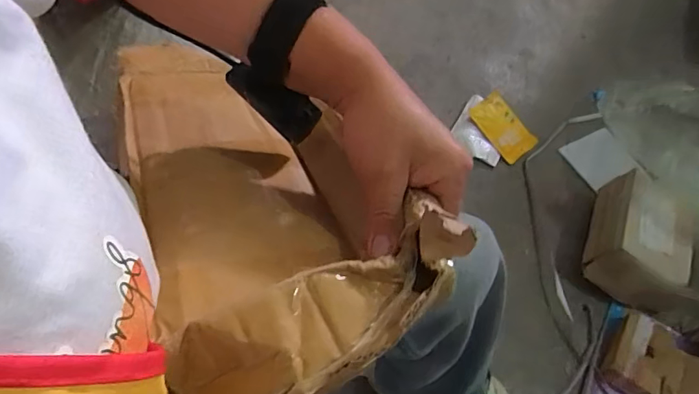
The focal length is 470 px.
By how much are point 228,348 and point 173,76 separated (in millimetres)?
329

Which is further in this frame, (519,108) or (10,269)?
(519,108)

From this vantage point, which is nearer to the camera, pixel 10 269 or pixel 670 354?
pixel 10 269

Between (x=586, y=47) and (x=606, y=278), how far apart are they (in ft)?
2.168

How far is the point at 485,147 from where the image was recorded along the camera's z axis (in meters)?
1.072

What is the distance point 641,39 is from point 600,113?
43.9cm

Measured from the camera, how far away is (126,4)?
1.012ft

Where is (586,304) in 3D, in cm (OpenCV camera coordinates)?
(45.5, 20.7, 91.0)

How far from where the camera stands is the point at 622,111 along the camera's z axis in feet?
3.670

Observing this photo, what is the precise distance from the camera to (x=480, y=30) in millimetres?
1273

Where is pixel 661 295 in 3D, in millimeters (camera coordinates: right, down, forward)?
(550, 173, 835)

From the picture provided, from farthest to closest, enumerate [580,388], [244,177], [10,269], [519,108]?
[519,108]
[580,388]
[244,177]
[10,269]

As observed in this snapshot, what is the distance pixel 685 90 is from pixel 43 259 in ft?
4.494

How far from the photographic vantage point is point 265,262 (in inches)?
10.86

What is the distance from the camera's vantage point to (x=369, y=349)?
227 mm

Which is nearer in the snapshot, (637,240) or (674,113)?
(637,240)

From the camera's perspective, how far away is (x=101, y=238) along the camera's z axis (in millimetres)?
178

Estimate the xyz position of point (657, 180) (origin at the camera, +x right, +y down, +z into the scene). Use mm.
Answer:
(609, -33, 936)

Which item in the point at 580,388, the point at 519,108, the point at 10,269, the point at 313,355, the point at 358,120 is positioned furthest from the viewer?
the point at 519,108

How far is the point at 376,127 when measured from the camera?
27.1cm

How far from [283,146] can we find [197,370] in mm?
202

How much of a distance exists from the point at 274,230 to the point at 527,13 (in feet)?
4.111

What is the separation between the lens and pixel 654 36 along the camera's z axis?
1.377 m
